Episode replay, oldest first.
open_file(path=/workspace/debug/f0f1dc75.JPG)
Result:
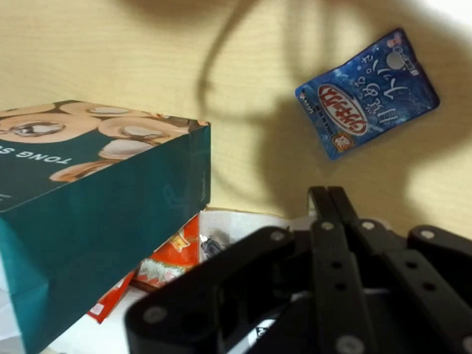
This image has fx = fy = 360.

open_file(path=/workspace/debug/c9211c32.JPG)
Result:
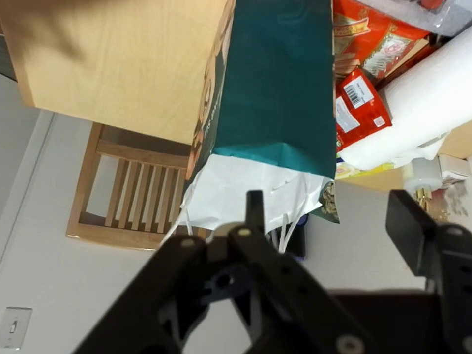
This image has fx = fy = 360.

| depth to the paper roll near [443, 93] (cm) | 48 |
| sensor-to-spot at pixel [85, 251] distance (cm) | 130 |
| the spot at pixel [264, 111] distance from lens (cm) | 31 |
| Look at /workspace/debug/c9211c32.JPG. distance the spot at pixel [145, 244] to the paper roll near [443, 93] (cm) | 106 |
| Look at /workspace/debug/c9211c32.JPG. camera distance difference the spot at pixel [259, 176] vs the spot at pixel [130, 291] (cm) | 43 |
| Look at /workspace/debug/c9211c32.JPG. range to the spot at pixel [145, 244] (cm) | 128 |
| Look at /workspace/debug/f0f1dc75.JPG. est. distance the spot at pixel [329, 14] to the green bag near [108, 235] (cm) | 29 |
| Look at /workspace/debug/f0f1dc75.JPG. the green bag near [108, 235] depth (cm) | 29 |
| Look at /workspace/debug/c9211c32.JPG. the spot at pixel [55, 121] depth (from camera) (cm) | 154 |
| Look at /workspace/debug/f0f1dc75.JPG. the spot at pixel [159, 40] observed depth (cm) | 43 |
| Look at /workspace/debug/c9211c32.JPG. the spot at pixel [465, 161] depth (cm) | 81 |
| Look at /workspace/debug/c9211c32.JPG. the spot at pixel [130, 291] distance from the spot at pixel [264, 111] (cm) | 24 |
